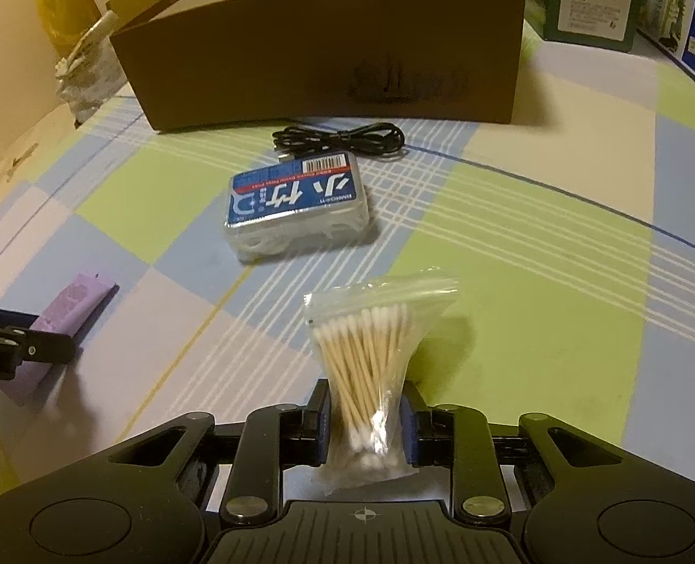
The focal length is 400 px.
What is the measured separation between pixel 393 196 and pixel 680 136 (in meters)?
0.286

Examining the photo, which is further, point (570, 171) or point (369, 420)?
point (570, 171)

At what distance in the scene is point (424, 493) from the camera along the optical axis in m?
0.138

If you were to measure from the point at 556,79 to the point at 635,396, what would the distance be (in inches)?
12.13

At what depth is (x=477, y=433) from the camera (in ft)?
0.264

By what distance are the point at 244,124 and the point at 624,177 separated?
321 mm

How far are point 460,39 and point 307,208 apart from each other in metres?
0.164

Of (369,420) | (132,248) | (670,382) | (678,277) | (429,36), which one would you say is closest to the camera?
(369,420)

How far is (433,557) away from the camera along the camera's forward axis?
45mm

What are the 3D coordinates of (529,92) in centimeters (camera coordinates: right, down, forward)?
(16.3, -17.3, 30.9)

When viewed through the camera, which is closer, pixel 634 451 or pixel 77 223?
pixel 634 451

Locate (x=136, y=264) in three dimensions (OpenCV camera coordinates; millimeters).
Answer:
(-151, -13, 261)

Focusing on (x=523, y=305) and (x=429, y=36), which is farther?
(x=429, y=36)

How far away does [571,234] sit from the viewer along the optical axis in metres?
0.220

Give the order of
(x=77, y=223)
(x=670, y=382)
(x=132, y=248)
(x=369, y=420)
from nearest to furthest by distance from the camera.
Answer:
(x=369, y=420), (x=670, y=382), (x=132, y=248), (x=77, y=223)

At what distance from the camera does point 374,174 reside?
27.3cm

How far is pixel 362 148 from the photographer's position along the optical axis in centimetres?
28.2

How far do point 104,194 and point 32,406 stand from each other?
20.2 cm

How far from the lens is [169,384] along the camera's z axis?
0.205 metres

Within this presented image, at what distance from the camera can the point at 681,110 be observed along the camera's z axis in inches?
10.98

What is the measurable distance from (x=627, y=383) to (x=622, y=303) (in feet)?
0.158

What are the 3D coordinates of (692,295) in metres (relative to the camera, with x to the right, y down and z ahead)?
(0.210, 0.007, 0.179)

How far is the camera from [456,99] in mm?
278
